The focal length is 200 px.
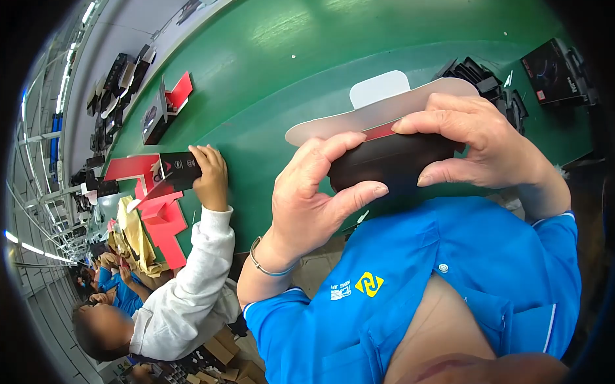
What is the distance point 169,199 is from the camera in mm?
505

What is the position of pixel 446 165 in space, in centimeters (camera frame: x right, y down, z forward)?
(10.4, -2.1, 12.3)

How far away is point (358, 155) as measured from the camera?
0.501 ft

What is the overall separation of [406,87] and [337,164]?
82mm

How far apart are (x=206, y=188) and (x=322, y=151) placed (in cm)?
29.9

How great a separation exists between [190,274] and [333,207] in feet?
1.267

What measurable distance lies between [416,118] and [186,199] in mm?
562

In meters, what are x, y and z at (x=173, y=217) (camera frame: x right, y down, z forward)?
(-0.410, 0.071, 0.508)

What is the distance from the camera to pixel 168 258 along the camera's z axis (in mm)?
578

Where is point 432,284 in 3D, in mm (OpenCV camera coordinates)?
(122, 90, 153)

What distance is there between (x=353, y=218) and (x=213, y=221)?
0.864ft

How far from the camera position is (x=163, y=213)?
527mm

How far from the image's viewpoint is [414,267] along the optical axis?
7.08 inches

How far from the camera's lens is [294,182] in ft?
0.467

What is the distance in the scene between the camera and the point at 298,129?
6.25 inches

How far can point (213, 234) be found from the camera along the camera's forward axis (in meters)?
0.359

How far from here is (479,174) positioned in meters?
0.106

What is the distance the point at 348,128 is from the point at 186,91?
53.7 centimetres
